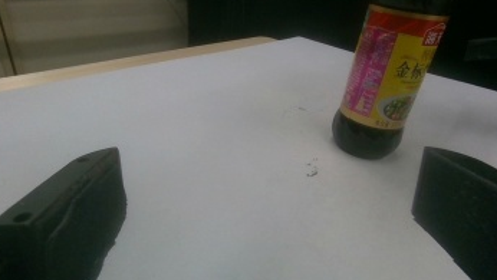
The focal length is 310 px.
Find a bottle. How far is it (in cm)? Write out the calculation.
Location: (392, 75)
Edges: (356, 48), (428, 68)
Span in pixels = √((428 − 356)² + (68 − 48)²) = 75 px
True span ≈ 5.9 cm
Distance = focal length × true span ÷ span in pixels = 310 × 5.9 ÷ 75 = 24.4 cm
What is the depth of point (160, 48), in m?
1.813
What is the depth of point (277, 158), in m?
0.281
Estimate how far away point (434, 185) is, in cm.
8.2
